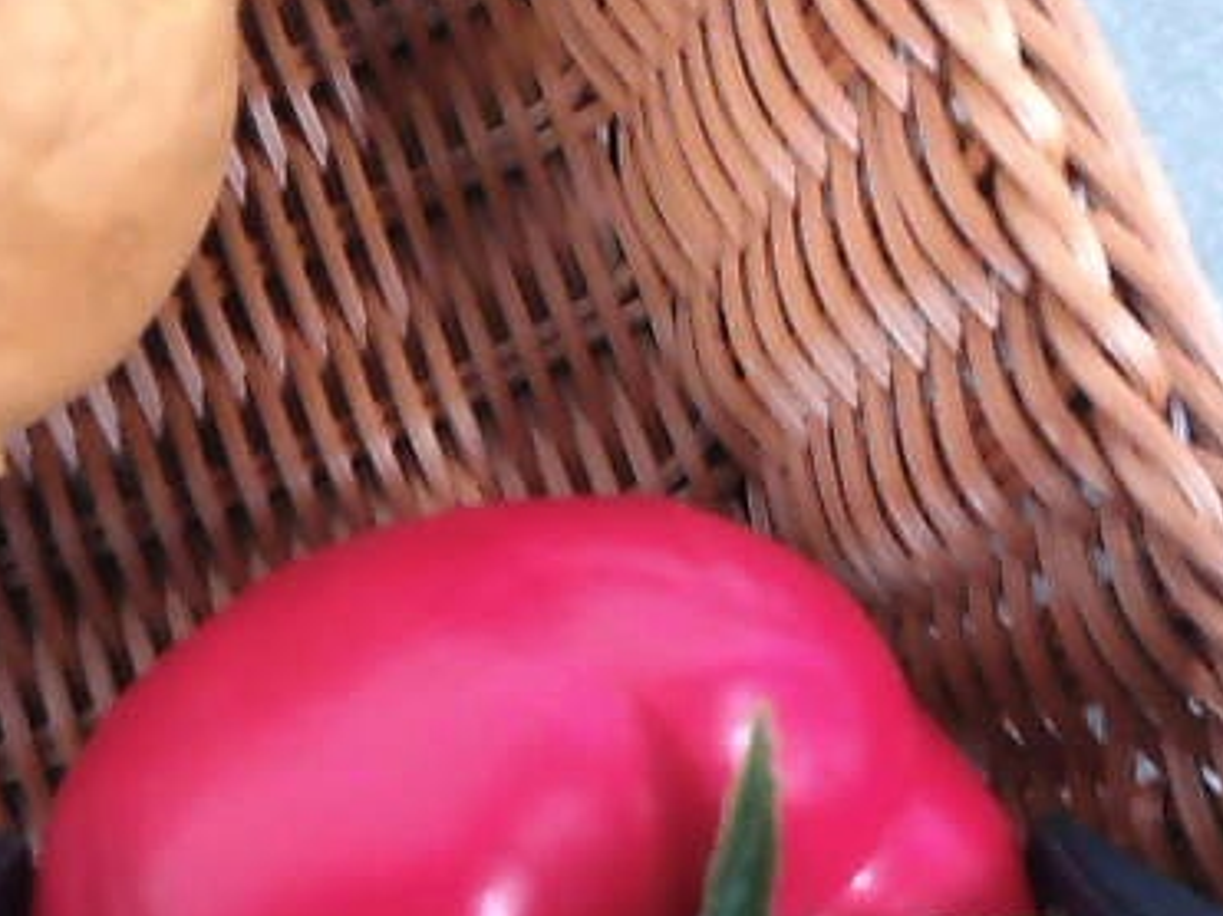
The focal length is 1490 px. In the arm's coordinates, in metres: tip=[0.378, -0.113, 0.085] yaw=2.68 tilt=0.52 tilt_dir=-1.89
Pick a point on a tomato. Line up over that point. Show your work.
Tomato: at (413, 808)
Where the gripper would land: (544, 868)
Error right in the picture ≈ -0.007 m
Error up in the picture ≈ 0.005 m
Picture right, in the arm's axes = (cos(yaw), sin(yaw)) = (cos(2.68), sin(2.68)) = (-0.895, 0.445)
Picture up, in the arm's axes = (-sin(yaw), cos(yaw)) = (-0.445, -0.895)
Move = error right × picture right + error up × picture up = -0.007 × (-0.895, 0.445) + 0.005 × (-0.445, -0.895) = (0.004, -0.008) m
Target = tip + move = (0.378, -0.113) + (0.004, -0.008) = (0.382, -0.121) m
Distance to move = √(0.004² + (-0.008)²) = 0.009 m
Lined up before the move (within 0.02 m)? 0.009 < 0.02, so yes
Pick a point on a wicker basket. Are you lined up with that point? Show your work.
Wicker basket: at (871, 212)
Where the gripper would land: (544, 868)
Error right in the picture ≈ 0.031 m
Error up in the picture ≈ 0.060 m
Picture right, in the arm's axes = (cos(yaw), sin(yaw)) = (cos(2.68), sin(2.68)) = (-0.895, 0.445)
Picture up, in the arm's axes = (-sin(yaw), cos(yaw)) = (-0.445, -0.895)
Move = error right × picture right + error up × picture up = 0.031 × (-0.895, 0.445) + 0.060 × (-0.445, -0.895) = (-0.054, -0.040) m
Target = tip + move = (0.378, -0.113) + (-0.054, -0.040) = (0.324, -0.153) m
Distance to move = √((-0.054)² + (-0.040)²) = 0.067 m
Lined up (within 0.02 m)? 0.067 ≥ 0.02, so no
